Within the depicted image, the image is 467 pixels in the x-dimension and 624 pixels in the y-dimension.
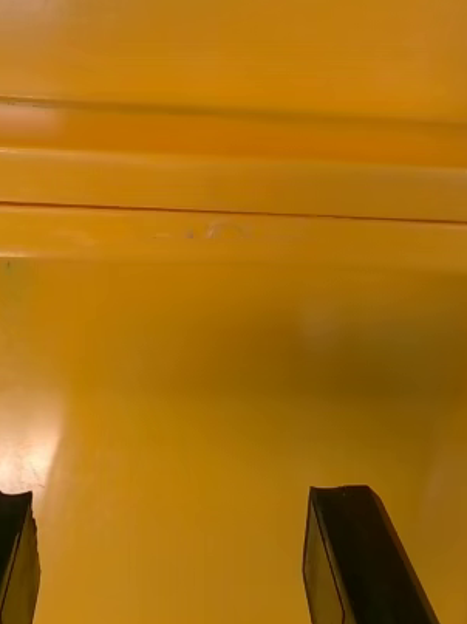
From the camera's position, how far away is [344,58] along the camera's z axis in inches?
8.29

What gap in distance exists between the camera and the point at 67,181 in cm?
15.3

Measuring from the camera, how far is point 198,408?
266 mm

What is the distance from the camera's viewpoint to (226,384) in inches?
10.34

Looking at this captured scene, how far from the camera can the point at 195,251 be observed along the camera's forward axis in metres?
0.166

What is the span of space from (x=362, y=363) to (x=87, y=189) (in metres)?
0.154

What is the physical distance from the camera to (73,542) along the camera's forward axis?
0.288 metres

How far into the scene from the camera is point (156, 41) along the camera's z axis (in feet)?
0.652

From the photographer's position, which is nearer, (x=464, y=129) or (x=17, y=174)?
(x=17, y=174)

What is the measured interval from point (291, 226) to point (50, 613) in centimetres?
24.0

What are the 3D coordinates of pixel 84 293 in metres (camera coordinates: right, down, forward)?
(-0.058, -0.007, 0.235)

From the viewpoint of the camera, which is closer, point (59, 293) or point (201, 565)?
point (59, 293)

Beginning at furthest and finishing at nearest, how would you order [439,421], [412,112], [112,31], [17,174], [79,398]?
[439,421] → [79,398] → [412,112] → [112,31] → [17,174]

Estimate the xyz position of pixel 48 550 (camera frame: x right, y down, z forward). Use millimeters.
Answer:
(-85, 108, 288)

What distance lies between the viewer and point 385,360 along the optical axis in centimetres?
26.8

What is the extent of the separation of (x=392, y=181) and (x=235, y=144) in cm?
4.5

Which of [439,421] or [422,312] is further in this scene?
[439,421]

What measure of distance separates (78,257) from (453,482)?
21.9cm

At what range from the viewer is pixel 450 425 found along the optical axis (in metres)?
0.288

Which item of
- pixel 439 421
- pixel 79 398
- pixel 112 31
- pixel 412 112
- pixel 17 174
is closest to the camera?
pixel 17 174

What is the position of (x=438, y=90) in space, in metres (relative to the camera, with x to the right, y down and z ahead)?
(0.075, -0.081, 0.220)

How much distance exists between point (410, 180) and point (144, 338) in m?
0.126

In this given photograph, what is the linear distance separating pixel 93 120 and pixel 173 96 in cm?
3.2
